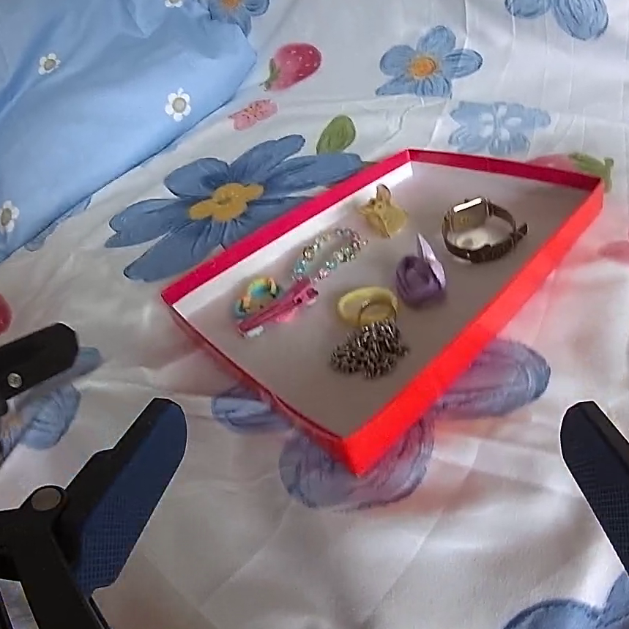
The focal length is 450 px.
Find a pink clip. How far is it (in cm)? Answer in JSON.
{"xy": [302, 293], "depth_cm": 29.9}
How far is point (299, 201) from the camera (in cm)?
42.9
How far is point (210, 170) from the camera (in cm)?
54.2
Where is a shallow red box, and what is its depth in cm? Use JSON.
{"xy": [343, 419], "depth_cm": 21.6}
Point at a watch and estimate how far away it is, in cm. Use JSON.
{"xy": [469, 214], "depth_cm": 34.3}
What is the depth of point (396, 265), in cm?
32.8
